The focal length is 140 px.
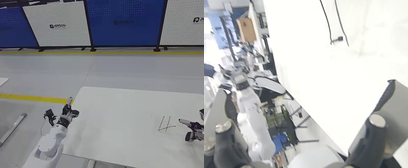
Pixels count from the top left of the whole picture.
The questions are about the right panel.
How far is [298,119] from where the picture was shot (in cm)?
305.8

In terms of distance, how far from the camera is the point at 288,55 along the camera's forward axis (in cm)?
53.6

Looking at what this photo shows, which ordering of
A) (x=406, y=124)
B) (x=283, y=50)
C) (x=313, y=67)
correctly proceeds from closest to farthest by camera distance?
1. (x=406, y=124)
2. (x=313, y=67)
3. (x=283, y=50)

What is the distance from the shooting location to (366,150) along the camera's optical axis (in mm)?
68

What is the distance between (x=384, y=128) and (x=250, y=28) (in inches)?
76.20

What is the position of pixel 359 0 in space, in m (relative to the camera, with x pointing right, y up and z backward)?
(0.065, 0.102, -0.162)

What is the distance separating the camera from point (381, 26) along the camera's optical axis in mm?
145

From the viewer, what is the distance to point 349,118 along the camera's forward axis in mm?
245

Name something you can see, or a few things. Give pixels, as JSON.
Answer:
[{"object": "zip ties", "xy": [338, 13]}]

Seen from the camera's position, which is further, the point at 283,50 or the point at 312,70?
the point at 283,50

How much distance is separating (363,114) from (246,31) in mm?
1841

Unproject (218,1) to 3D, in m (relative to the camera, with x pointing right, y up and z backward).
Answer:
(-2.553, 2.418, -4.049)

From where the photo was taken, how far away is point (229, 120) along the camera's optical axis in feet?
0.31

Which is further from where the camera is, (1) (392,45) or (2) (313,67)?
(2) (313,67)

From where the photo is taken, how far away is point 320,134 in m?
2.33

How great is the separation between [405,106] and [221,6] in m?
5.31

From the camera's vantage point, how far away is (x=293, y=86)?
58.5 centimetres

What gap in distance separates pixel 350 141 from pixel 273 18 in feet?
1.82
